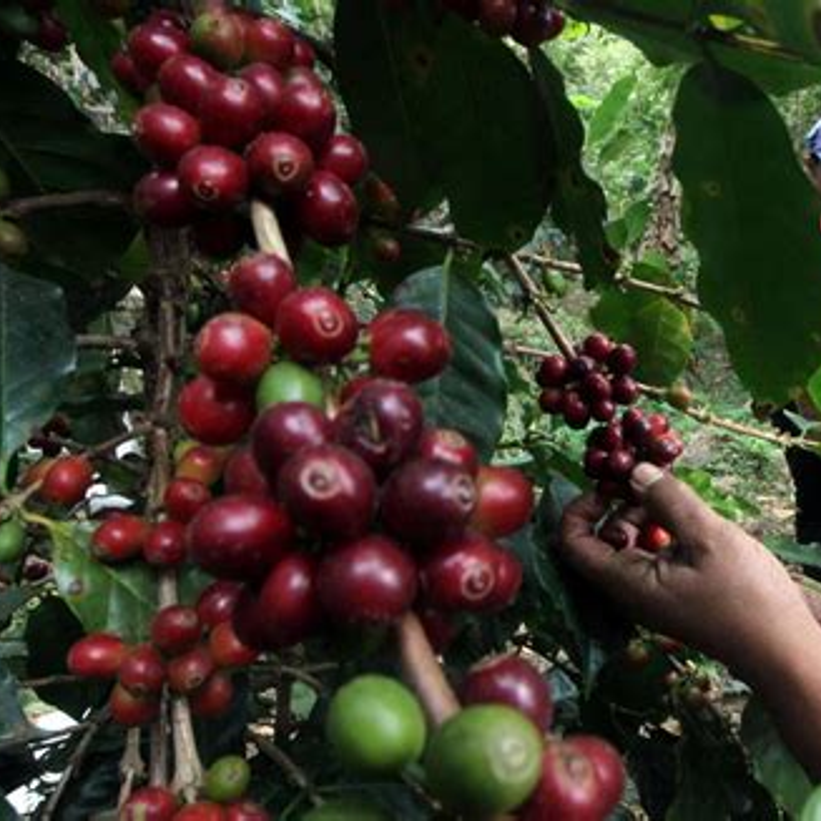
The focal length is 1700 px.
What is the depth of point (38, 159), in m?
0.641
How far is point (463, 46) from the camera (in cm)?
66.3
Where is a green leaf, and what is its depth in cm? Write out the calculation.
Location: (751, 232)
Edges: (709, 66), (787, 397)
Apparent size = sqrt((787 - 709)^2 + (397 - 66)^2) = 340 px
Physical size ≈ 13.1 cm
Distance from the camera = focal length * physical size / apparent size = 1700 * 13.1 / 340 = 65.5 cm
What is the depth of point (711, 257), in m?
0.677
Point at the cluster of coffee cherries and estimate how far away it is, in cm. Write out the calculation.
Location: (169, 659)
Edges: (74, 674), (237, 638)
Apparent size = sqrt((237 - 74)^2 + (674 - 638)^2) = 167 px
Physical size ≈ 5.1 cm
Distance from the camera = focal length * physical size / apparent size = 1700 * 5.1 / 167 = 51.9 cm
